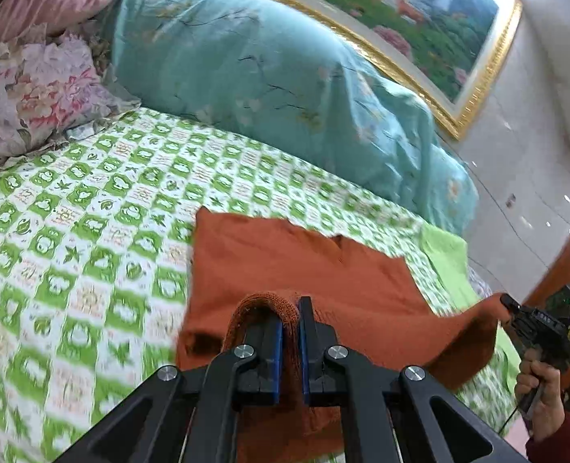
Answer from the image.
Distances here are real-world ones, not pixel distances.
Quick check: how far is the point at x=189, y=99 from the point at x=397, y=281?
~578 mm
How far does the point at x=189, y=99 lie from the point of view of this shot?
About 455 mm.
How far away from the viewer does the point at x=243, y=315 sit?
Its depth is about 110 mm.
